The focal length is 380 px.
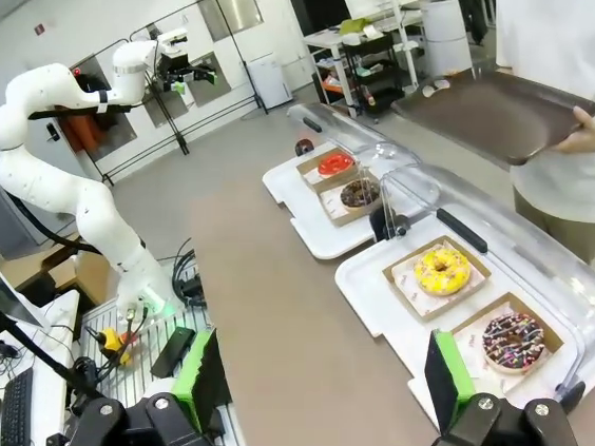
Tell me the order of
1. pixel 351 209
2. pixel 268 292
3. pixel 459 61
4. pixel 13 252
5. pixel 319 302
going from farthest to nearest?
pixel 13 252 > pixel 459 61 > pixel 351 209 > pixel 268 292 > pixel 319 302

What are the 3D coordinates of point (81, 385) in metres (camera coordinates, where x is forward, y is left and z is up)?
(0.635, 0.435, -0.321)

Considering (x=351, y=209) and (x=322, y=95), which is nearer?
(x=351, y=209)

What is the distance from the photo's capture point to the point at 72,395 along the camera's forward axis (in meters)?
0.883

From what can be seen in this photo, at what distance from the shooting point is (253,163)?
10.278 ft

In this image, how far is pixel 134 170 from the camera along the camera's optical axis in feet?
13.365

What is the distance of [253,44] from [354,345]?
3993mm

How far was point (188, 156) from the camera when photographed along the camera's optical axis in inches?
149.81

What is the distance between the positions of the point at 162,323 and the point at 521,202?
1.078 metres

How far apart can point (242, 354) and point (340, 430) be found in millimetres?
243

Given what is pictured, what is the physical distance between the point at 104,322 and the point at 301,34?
3.831 meters

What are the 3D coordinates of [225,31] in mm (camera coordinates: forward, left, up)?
(3731, 783, 2067)

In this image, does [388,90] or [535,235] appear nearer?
[535,235]

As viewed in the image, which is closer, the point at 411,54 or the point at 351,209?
the point at 351,209

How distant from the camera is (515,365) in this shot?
437mm

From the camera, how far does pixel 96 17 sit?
3185 millimetres

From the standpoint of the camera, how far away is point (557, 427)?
0.070 m

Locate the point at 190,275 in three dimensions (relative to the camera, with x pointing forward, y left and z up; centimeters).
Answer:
(109.6, 31.6, -15.4)

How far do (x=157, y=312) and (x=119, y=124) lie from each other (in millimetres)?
3457

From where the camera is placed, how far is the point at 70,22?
310.1cm

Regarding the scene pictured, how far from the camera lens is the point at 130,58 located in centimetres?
92.5

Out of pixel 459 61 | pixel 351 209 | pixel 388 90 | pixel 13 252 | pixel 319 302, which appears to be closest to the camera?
pixel 319 302

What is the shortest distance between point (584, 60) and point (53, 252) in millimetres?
3361
